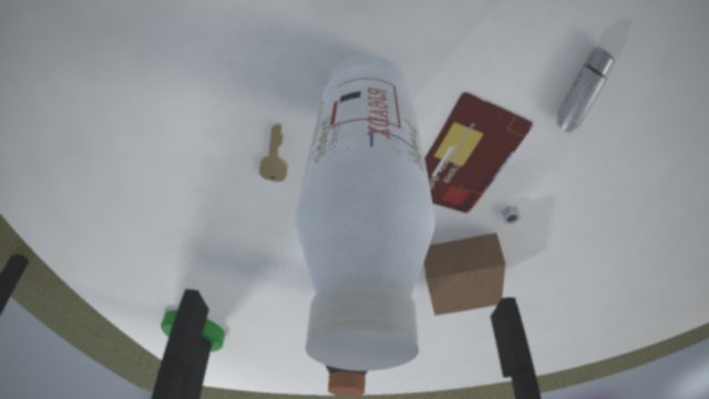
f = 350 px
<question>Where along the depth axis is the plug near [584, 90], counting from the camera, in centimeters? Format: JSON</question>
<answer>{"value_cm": 16.2}</answer>
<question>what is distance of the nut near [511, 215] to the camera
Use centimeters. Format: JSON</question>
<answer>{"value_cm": 25.3}</answer>
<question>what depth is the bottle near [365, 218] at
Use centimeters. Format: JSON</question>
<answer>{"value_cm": 9.6}</answer>
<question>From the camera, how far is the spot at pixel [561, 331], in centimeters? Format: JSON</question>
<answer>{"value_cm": 41.2}</answer>
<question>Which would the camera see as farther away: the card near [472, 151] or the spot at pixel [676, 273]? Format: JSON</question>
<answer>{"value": "spot at pixel [676, 273]"}</answer>
